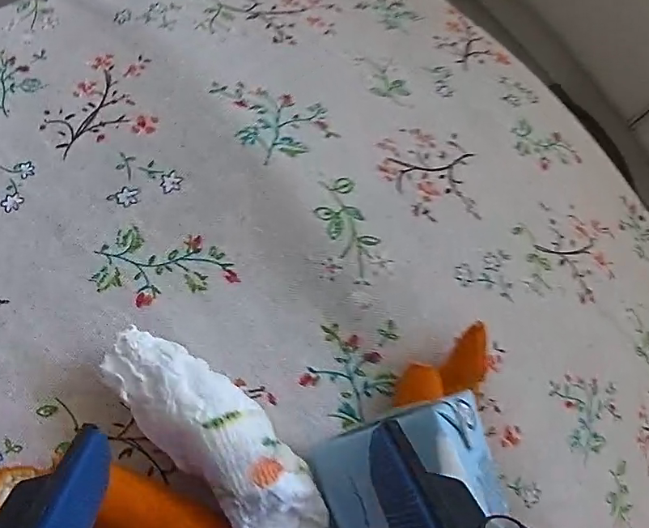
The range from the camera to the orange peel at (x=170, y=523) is 12.7 cm.
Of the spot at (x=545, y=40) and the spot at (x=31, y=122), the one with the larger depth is the spot at (x=545, y=40).
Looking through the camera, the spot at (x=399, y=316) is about 19.4 cm away.
